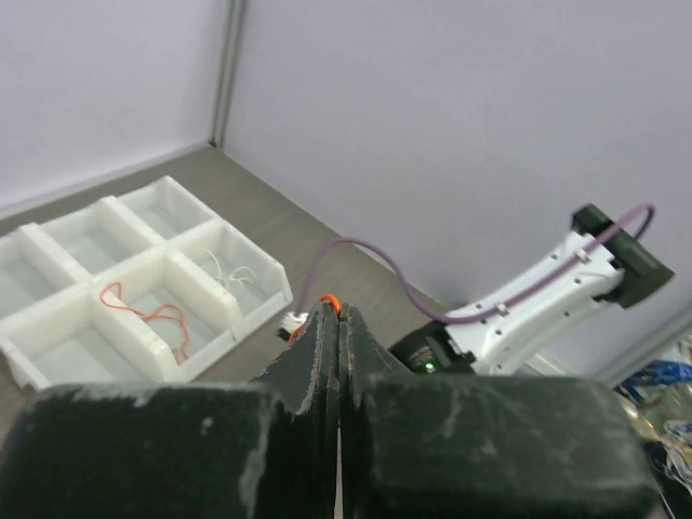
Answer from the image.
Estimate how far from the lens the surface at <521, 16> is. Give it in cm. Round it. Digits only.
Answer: 63
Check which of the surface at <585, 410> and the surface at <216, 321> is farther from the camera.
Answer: surface at <216, 321>
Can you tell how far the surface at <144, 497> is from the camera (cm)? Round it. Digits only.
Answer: 3
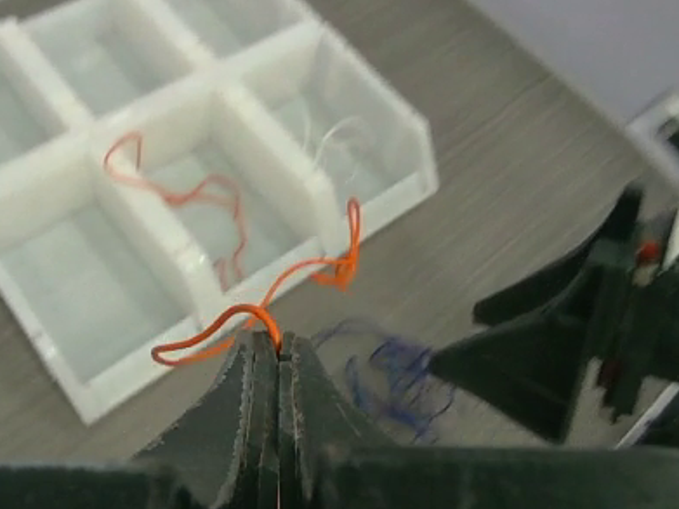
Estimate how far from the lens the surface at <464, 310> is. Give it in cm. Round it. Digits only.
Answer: 61
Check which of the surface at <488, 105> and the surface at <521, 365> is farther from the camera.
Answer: surface at <488, 105>
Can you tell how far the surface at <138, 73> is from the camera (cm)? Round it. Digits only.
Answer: 65
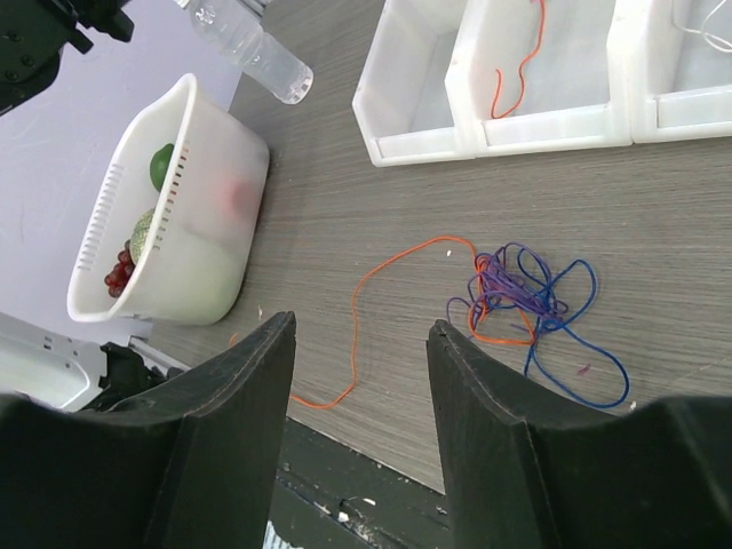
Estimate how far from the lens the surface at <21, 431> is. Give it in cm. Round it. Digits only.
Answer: 4
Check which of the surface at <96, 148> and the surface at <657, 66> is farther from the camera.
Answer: surface at <96, 148>
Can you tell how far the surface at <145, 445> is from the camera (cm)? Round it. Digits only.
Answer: 5
